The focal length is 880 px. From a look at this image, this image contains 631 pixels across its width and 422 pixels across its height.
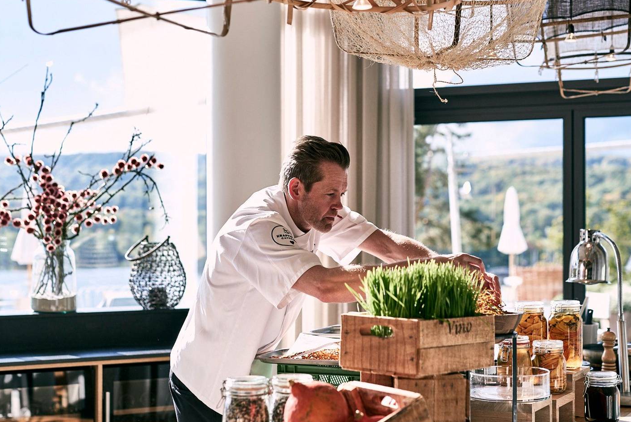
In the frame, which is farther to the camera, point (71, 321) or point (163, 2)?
point (163, 2)

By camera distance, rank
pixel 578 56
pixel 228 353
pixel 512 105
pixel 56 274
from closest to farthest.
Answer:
1. pixel 228 353
2. pixel 578 56
3. pixel 56 274
4. pixel 512 105

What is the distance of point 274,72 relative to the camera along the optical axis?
4.56m

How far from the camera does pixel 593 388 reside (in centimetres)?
220

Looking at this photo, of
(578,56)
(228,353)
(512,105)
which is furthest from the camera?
(512,105)

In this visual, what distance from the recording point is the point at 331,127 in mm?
4467

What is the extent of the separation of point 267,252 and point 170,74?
8.39 ft

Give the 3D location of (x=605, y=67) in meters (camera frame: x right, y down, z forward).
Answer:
(1.05, -0.52, 3.15)

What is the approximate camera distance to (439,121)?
15.6 feet

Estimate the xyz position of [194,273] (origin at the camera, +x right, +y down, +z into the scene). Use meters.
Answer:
(-0.64, 0.33, 4.70)

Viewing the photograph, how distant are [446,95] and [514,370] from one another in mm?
3004

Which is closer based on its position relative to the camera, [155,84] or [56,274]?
[56,274]

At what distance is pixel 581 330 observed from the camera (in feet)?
7.72

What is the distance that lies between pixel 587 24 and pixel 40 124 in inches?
105

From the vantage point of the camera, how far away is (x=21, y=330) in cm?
387

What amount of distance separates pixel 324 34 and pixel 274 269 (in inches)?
95.2

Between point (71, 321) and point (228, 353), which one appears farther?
point (71, 321)

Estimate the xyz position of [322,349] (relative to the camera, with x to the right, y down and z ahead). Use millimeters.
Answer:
(17, 338, 2151)

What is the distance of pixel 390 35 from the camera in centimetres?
220

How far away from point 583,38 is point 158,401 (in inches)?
90.9

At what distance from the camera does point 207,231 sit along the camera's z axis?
4527 millimetres

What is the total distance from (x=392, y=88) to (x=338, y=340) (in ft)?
8.29

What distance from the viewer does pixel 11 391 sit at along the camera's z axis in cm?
357
